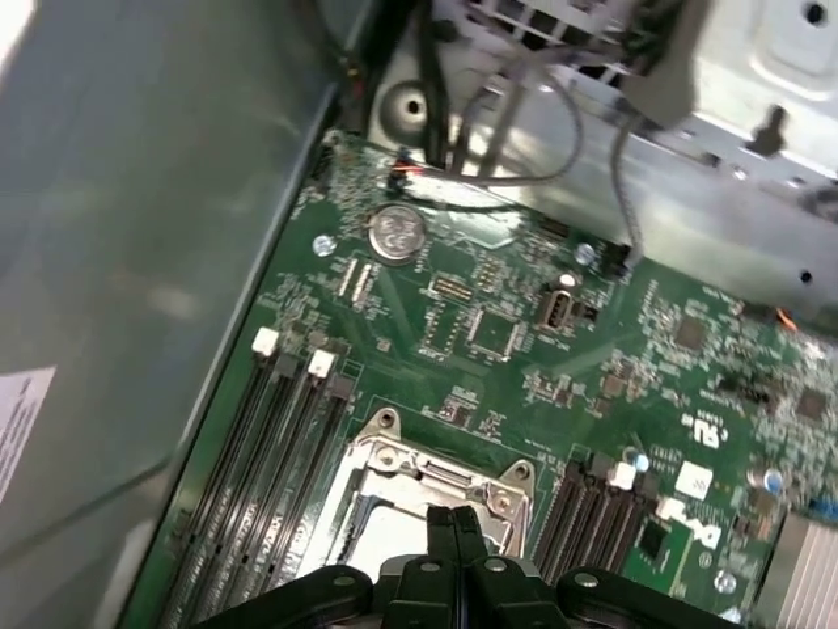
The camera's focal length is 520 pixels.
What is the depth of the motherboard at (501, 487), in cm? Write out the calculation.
Physical size ≈ 23.1 cm
Opposite edges: (221, 375), (782, 600)
Size in the image = sqrt((782 - 221)^2 + (600 - 375)^2) = 604 px
Depth = focal length * physical size / size in the image = 520 * 23.1 / 604 = 19.9 cm
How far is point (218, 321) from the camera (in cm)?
17.4
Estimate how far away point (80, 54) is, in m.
0.07
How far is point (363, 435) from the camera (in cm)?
19.4
